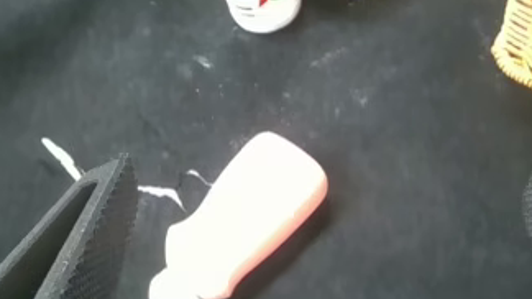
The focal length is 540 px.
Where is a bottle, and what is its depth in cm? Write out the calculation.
Pixel: (266, 193)
Opposite edges: (202, 204), (259, 261)
Apparent size = √((259 − 202)² + (261 − 204)²) = 81 px
Physical size ≈ 4.5 cm
Depth = focal length × physical size / apparent size = 540 × 4.5 / 81 = 30.0 cm
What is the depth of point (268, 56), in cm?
36.5
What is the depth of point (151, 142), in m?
0.35
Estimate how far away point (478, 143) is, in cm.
30.1
